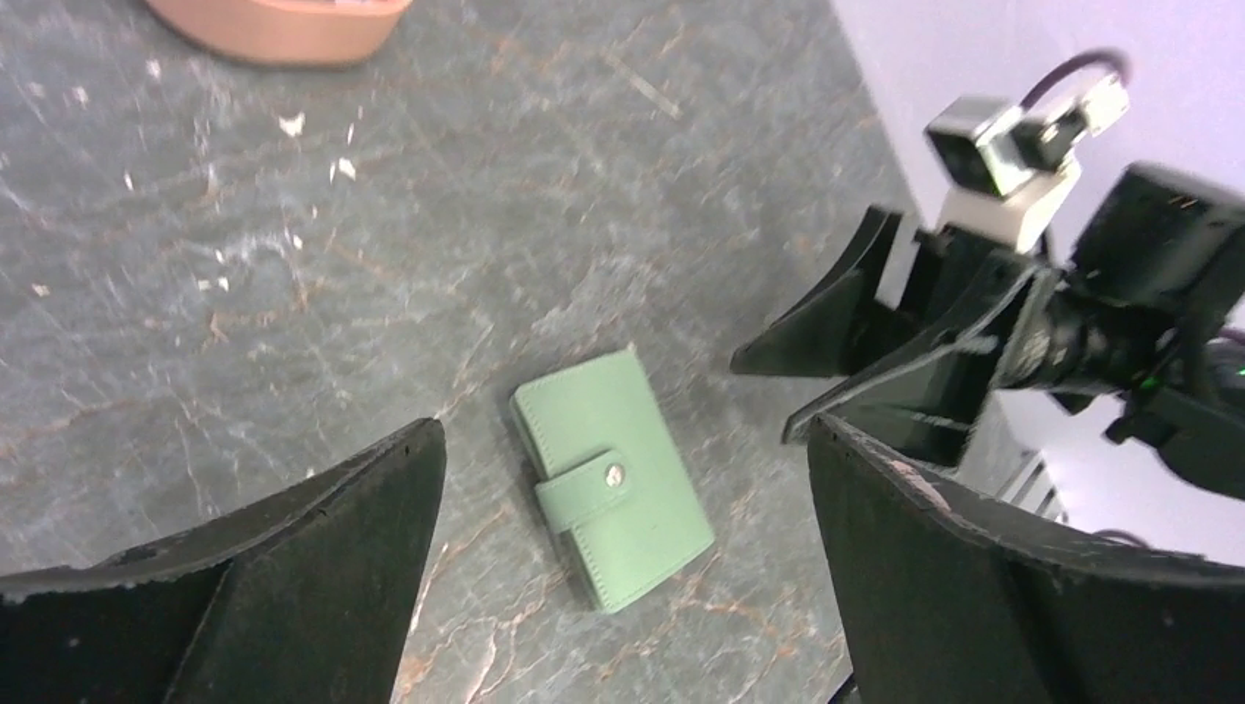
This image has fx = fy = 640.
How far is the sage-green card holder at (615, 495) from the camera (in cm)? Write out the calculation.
Physical span: about 10.4 cm
Edges: (562, 369), (654, 585)
Span in pixels = sqrt((654 - 562)^2 + (585 - 369)^2) = 235 px
Distance from the camera = focal length * physical span / span in pixels = 640 * 10.4 / 235 = 28.3 cm
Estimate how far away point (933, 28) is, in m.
0.650
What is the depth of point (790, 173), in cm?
50.8
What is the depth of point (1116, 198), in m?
0.300
